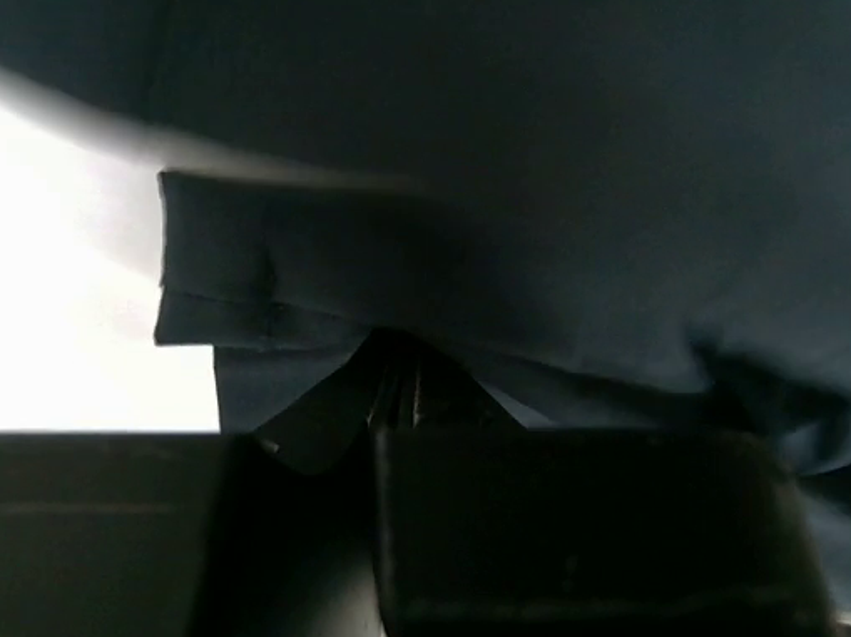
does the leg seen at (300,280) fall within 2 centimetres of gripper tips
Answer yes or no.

no

